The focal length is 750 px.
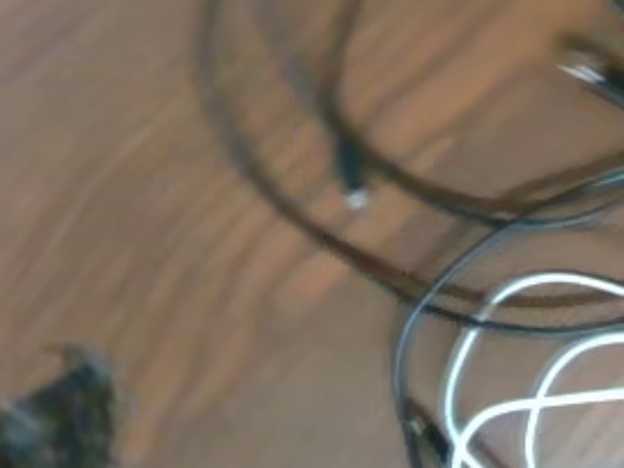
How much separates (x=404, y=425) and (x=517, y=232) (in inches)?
4.01

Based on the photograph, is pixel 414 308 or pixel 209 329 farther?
pixel 209 329

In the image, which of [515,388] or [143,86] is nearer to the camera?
[515,388]

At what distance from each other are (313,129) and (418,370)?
124 millimetres

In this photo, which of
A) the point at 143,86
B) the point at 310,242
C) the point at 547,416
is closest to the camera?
the point at 547,416

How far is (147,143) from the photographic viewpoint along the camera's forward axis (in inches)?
15.24

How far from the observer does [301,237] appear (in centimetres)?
36.3

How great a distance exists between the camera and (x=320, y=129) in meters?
0.361

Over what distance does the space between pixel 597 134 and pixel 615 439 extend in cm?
13.6

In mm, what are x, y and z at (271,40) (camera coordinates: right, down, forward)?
(-19, -96, 369)

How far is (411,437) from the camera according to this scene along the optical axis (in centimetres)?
34.6

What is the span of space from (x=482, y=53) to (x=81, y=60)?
207 mm

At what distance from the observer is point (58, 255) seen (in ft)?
1.312

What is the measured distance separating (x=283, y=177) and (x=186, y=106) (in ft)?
0.205

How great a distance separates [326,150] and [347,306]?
75 mm

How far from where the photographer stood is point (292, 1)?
0.366m

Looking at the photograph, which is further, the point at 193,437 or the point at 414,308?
the point at 193,437

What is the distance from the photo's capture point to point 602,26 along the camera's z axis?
0.323m

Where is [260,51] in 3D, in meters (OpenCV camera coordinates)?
(-0.025, -0.091, 0.371)

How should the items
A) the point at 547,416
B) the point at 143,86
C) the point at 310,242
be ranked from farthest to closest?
the point at 143,86 > the point at 310,242 > the point at 547,416

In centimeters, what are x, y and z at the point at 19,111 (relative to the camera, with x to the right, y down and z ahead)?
(-14.9, -6.5, 40.8)

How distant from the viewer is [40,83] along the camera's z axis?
405mm

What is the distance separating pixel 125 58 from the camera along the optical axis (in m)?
0.392
